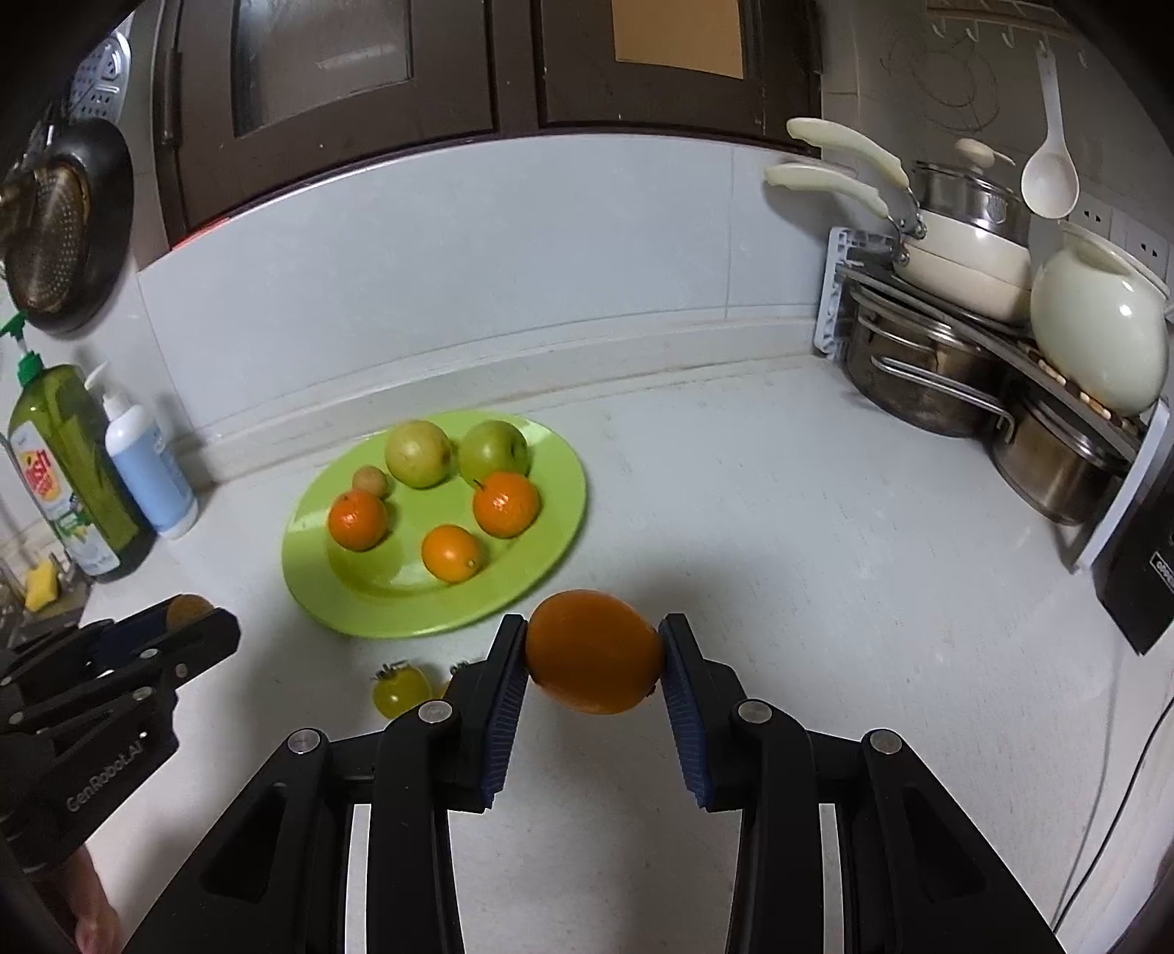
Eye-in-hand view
(1) Would the centre of the photo get closer to the plate at pixel (381, 594) if the plate at pixel (381, 594) were nudged slightly leftward?
Solution: No
(2) To slide the plate at pixel (381, 594) away from the centre of the photo, which side of it should you push on, left or right?
Solution: Right
